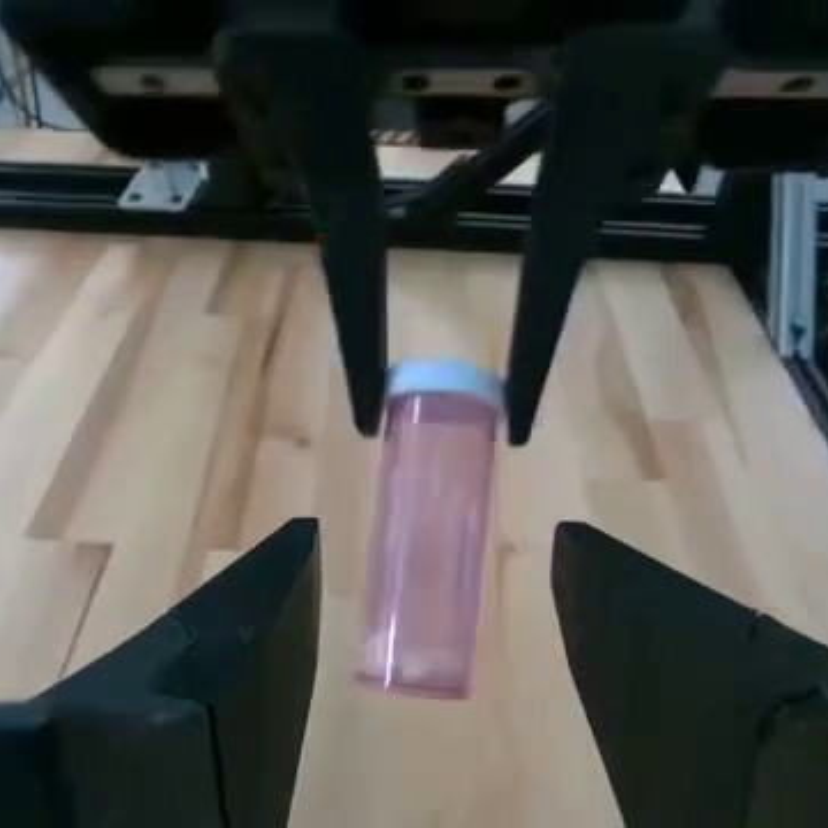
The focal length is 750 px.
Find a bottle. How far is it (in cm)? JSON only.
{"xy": [433, 530], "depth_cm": 14.0}
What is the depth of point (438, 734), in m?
0.281
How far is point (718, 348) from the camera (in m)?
0.464
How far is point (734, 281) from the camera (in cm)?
52.1
